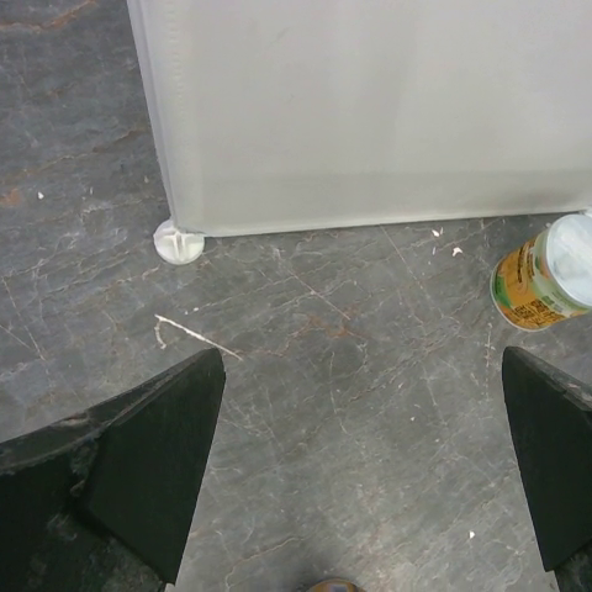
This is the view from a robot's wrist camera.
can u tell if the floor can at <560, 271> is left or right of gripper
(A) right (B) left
A
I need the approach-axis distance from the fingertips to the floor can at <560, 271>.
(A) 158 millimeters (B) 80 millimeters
A
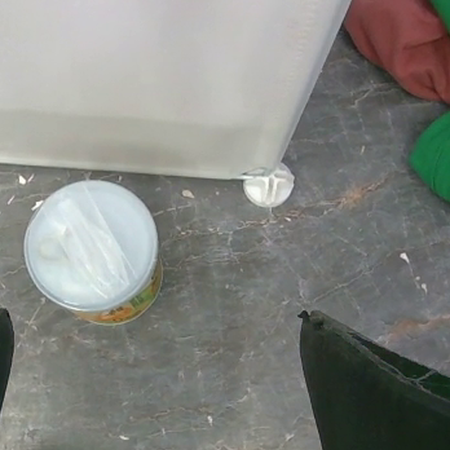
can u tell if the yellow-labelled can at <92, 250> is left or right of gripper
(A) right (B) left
B
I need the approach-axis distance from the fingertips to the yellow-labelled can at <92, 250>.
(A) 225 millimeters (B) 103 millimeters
B
